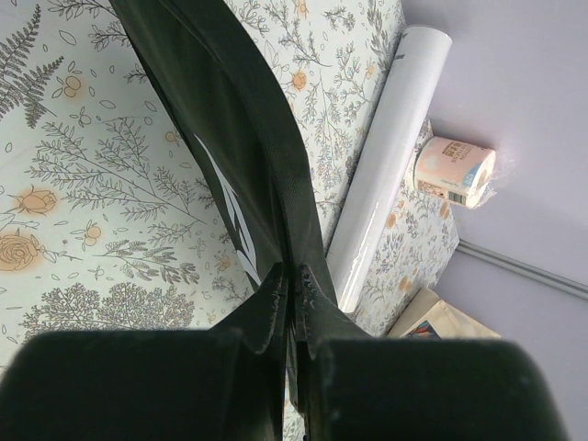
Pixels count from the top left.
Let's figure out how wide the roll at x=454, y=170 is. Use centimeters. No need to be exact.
In reality, the roll at x=454, y=170 is 13 cm wide.
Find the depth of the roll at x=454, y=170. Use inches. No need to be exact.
Measured from the camera, the roll at x=454, y=170 is 24 in away.
